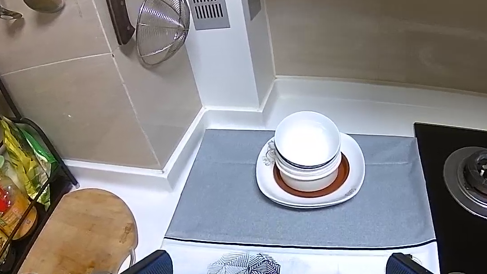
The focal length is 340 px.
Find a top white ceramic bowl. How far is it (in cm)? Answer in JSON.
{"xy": [306, 139], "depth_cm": 59.6}
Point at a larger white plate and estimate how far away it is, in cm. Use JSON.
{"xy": [269, 188], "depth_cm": 63.1}
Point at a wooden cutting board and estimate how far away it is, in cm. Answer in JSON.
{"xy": [92, 232], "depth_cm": 60.8}
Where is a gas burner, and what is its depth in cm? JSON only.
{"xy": [481, 180], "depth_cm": 57.5}
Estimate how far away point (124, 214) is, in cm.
63.4
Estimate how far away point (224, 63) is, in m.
0.693
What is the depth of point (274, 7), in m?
0.710
